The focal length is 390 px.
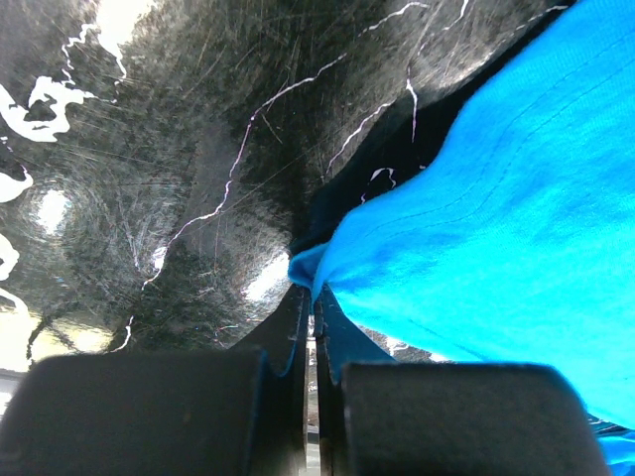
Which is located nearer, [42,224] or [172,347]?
[42,224]

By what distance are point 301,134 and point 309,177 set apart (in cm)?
1.4

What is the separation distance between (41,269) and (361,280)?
11.5cm

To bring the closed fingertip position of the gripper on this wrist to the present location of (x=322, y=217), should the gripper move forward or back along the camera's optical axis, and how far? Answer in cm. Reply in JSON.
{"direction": "back", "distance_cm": 2.7}

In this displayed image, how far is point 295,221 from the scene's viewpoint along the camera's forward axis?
0.402 feet

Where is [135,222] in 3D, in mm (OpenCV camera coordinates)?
(-57, -6, 120)

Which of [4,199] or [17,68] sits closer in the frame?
[17,68]

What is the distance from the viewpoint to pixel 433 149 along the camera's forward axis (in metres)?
0.103

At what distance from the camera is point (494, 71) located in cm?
8.7

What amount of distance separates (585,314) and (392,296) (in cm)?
9.8

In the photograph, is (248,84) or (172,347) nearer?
(248,84)

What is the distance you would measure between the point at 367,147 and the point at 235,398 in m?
0.075

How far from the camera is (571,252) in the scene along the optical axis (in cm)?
13.5

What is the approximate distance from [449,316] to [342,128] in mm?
104

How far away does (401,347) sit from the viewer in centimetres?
8.5

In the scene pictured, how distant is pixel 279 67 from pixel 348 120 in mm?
21

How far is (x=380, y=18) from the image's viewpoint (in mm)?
78

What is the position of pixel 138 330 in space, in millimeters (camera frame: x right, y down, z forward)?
(-81, 40, 172)

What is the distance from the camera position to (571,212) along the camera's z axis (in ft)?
0.382

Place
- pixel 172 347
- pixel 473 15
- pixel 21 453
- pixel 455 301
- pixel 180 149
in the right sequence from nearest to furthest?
pixel 21 453 < pixel 473 15 < pixel 180 149 < pixel 455 301 < pixel 172 347

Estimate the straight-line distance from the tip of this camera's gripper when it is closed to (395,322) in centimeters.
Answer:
4.0

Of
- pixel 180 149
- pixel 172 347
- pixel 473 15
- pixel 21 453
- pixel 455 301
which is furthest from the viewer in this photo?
pixel 172 347

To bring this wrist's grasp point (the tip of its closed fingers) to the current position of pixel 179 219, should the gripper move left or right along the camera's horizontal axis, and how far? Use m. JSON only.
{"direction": "left", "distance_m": 0.041}

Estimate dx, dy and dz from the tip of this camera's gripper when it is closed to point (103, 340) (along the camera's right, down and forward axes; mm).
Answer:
(-98, 27, 29)

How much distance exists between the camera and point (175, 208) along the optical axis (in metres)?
0.116

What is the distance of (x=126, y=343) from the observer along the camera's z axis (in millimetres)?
182

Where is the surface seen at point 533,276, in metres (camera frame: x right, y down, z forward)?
(0.082, 0.013, 0.147)
